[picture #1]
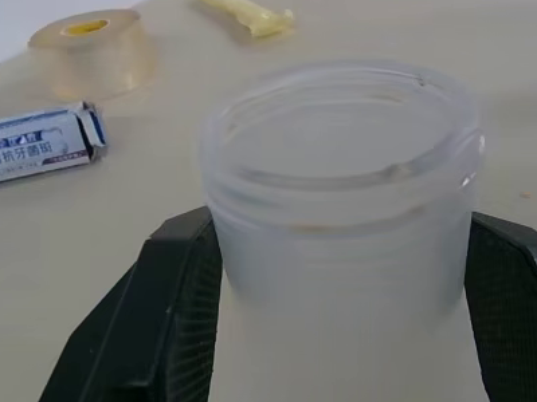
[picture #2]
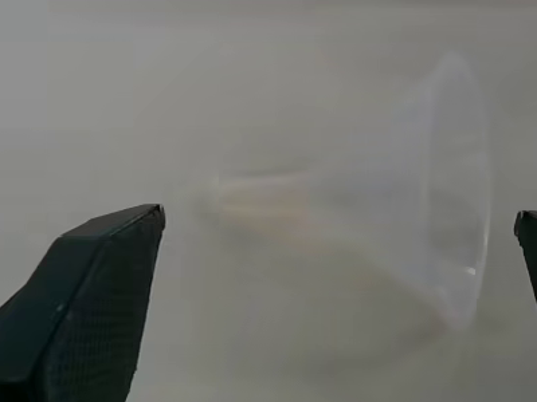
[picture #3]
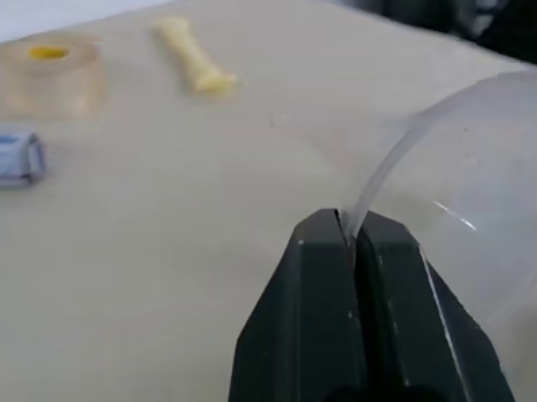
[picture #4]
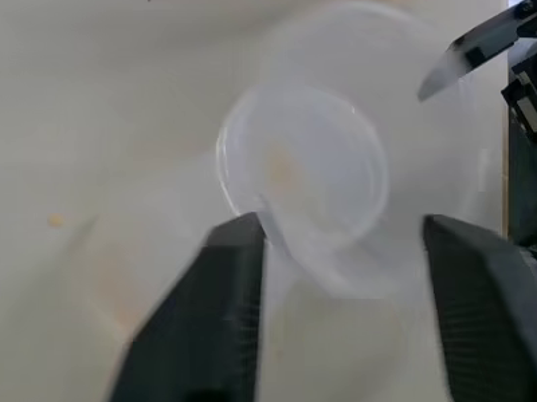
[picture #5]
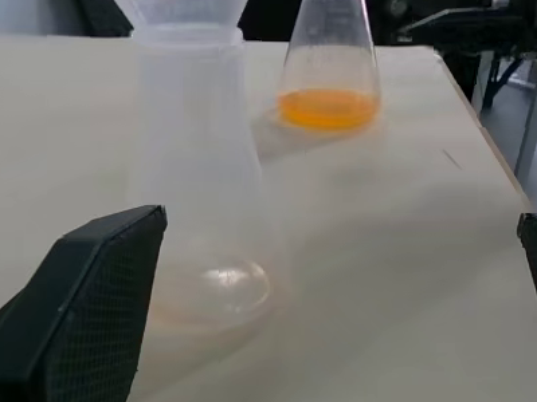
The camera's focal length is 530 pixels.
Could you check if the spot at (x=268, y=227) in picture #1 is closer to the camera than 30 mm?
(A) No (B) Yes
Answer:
(A)
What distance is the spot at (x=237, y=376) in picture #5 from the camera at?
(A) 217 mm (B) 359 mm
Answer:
(A)
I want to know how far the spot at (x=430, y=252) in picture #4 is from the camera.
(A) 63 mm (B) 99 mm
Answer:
(B)
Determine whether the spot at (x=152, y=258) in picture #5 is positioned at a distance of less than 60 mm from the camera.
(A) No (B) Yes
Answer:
(A)
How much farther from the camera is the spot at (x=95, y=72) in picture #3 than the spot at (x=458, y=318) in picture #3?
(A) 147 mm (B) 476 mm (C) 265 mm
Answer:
(B)
